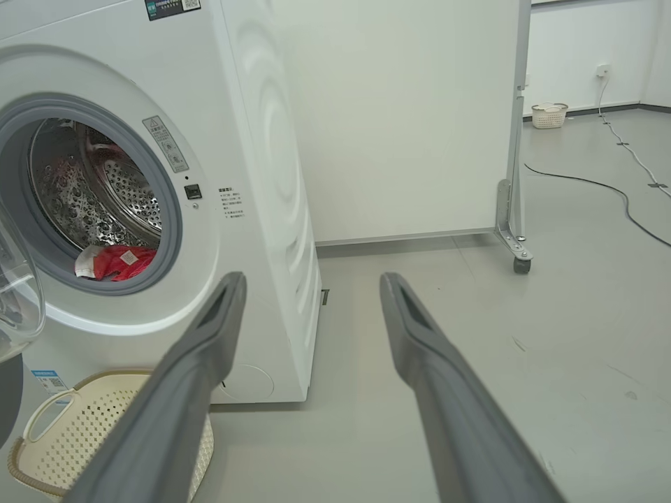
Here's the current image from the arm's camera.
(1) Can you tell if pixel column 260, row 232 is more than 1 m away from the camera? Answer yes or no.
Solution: No.
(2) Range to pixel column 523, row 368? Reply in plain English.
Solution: The camera sees pixel column 523, row 368 at a depth of 0.664 m.
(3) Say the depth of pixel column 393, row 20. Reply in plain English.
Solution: Seen from the camera, pixel column 393, row 20 lies at a depth of 0.839 m.
